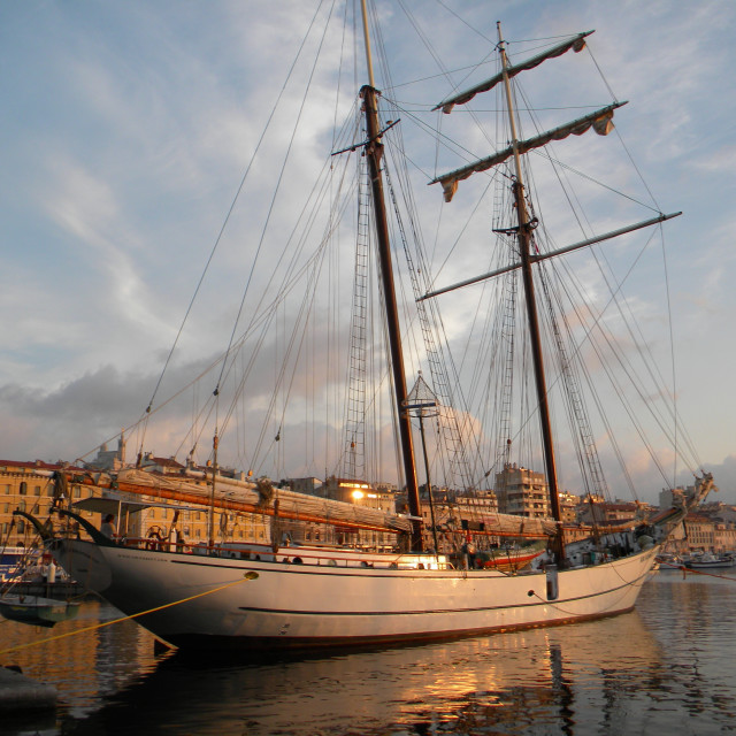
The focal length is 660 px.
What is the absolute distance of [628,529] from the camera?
130ft

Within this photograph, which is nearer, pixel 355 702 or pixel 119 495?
pixel 355 702

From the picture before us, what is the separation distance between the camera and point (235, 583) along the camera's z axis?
18.5 m

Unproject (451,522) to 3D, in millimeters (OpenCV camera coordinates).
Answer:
(3454, 6407, 27406)

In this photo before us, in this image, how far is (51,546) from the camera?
20.3 m

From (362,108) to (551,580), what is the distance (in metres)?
22.1

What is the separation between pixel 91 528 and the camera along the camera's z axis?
18.3 metres

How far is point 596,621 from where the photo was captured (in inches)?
1195

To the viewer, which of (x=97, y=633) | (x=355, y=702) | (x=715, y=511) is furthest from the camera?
(x=715, y=511)

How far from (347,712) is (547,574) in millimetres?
15871

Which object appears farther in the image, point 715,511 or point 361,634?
point 715,511

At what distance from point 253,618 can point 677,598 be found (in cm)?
4475

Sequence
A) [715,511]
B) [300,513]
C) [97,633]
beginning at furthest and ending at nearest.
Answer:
[715,511]
[97,633]
[300,513]

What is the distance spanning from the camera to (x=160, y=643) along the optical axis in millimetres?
21578

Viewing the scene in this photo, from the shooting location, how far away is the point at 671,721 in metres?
12.8

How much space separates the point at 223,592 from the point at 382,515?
26.3 ft

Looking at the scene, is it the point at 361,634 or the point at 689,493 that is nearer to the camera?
the point at 361,634

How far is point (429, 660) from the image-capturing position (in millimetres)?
19016

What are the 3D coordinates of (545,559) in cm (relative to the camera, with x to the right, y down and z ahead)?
(1005, 1083, 3744)

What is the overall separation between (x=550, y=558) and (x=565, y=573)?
9.01m

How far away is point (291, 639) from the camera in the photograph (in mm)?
19312

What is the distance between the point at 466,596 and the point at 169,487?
10.8 metres

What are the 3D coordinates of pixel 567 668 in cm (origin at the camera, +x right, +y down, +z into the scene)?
(546, 823, 1811)
